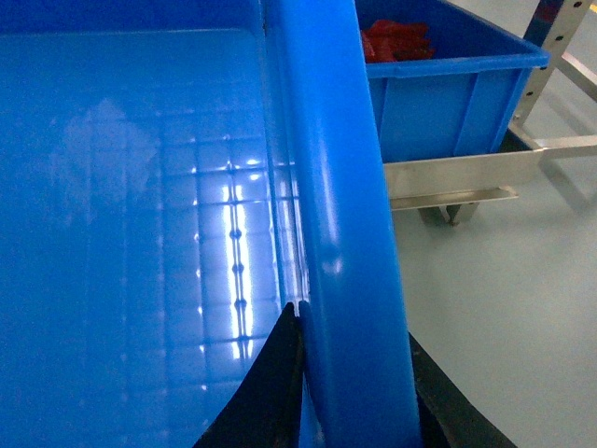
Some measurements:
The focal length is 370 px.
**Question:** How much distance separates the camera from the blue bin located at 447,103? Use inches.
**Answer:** around 22.5 in

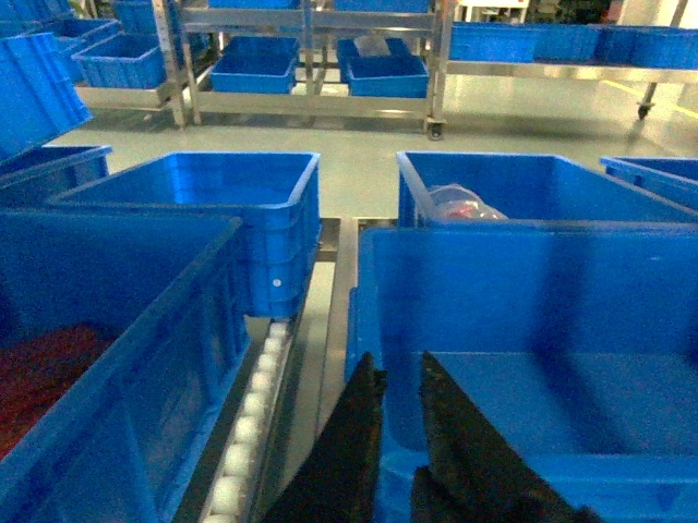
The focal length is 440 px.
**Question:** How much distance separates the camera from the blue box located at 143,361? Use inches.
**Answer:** around 11.5 in

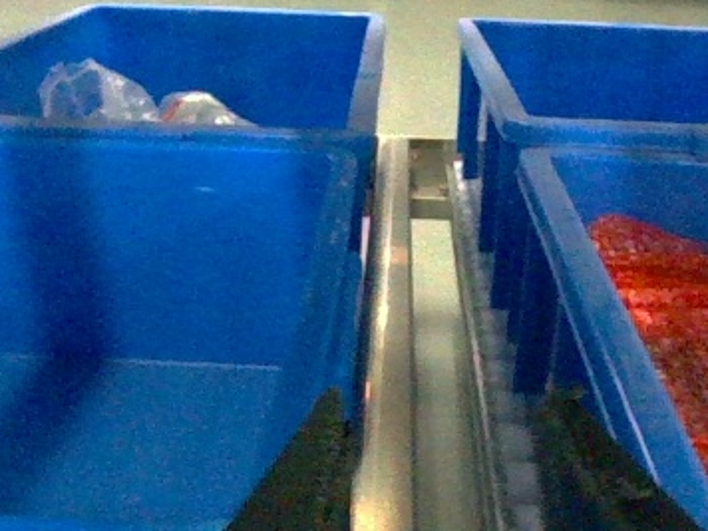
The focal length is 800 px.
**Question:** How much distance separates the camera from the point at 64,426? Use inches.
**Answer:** around 19.6 in

